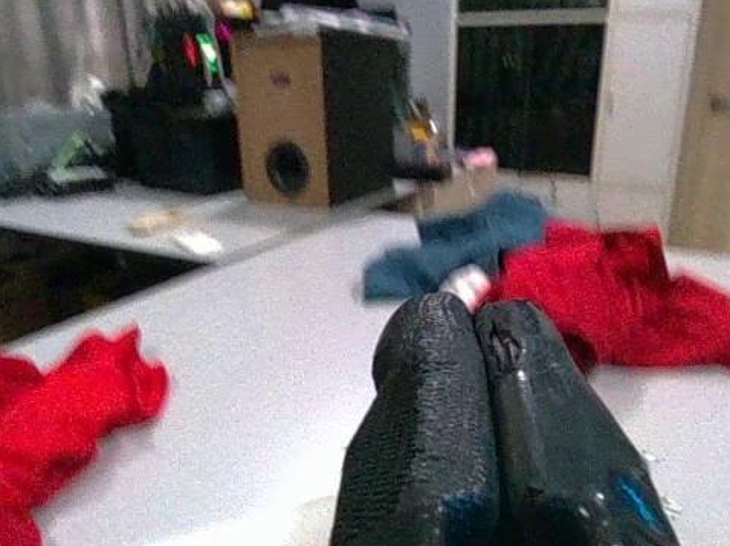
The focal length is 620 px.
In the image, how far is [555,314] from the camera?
1.824ft

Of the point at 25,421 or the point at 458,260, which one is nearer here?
the point at 25,421

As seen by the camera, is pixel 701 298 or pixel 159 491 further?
pixel 701 298

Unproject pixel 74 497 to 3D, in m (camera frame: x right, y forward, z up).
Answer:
(-0.206, 0.457, -0.161)

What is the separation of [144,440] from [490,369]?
19.79 inches

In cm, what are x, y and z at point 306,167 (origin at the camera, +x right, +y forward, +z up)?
(-11.7, 126.9, 21.5)

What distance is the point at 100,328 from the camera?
2.372ft

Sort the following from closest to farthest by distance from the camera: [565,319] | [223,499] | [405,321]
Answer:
[405,321] → [223,499] → [565,319]

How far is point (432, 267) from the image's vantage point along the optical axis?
80.4 cm

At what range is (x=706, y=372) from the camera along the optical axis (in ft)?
1.95

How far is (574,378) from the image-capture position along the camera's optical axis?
2.83 inches

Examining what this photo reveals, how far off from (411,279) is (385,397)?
0.74 m

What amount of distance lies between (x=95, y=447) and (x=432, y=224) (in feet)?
1.90

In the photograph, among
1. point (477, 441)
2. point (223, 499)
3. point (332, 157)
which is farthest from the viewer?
point (332, 157)

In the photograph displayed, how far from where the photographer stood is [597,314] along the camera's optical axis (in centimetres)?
56.8

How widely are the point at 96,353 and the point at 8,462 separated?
0.18 meters

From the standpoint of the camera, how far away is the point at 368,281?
0.80 meters

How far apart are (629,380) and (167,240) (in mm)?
785

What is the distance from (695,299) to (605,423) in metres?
0.69

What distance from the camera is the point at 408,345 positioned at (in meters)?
0.08

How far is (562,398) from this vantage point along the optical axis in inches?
2.64

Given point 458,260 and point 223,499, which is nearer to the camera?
point 223,499

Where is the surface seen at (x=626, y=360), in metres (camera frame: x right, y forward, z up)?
(0.265, 0.602, -0.089)
